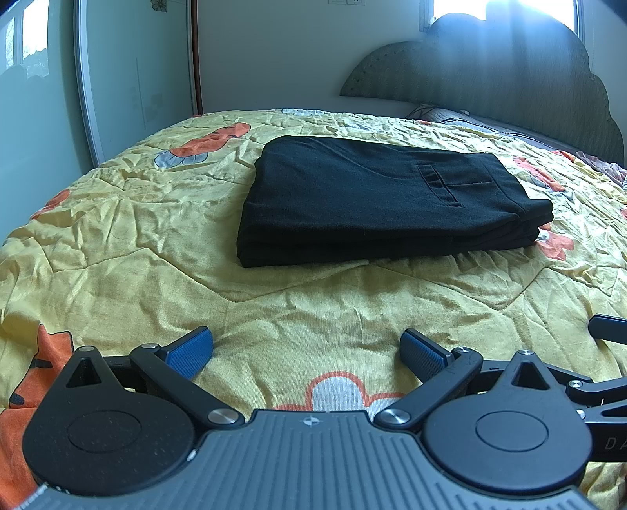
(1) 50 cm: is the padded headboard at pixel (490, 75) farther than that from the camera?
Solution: Yes
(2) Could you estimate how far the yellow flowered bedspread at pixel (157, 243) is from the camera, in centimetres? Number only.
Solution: 21.3
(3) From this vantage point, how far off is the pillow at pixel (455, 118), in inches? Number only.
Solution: 37.7
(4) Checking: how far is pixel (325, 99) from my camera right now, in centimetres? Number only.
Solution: 126.3
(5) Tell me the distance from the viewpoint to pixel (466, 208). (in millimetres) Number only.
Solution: 219
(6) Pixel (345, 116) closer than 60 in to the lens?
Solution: Yes
